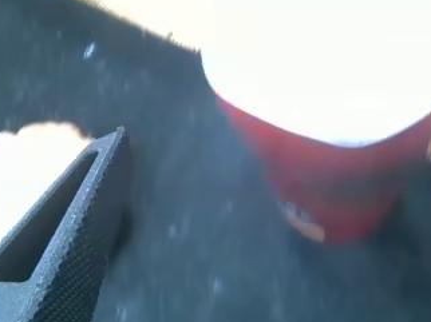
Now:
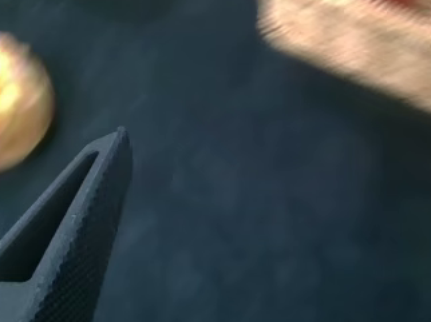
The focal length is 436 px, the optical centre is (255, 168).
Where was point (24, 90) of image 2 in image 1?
hidden
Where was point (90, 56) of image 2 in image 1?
[168, 145]
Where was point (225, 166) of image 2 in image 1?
[338, 296]
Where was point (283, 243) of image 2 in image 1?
out of view
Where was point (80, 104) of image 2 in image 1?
[157, 205]
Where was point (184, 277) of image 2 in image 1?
out of view
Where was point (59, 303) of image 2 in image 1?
on the gripper
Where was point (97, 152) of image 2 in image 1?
on the gripper
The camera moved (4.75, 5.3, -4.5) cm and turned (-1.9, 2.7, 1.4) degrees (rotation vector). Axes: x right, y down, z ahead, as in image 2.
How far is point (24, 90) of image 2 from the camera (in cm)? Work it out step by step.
Same point in image 1: hidden, so can't triangulate
Depth by eye: about 25.1 cm
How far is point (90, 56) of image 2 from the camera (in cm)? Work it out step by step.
Same point in image 1: (168, 145)
Lens distortion: small
Without the rotation = (168, 145) rotated by (1.9, -2.7, -1.4) degrees = (145, 133)
Parallax in y = 133 - 56 = 77 px
Pixels from centre = 133 - 168 = -35 px
Depth = (focal length * move down - pixels from centre * move ahead) / parallax = (436 * 5.3 - (-35) * (-4.5)) / 77 = (2310.8 - 157.5) / 77 = 2153.3 / 77 = 28.0 cm
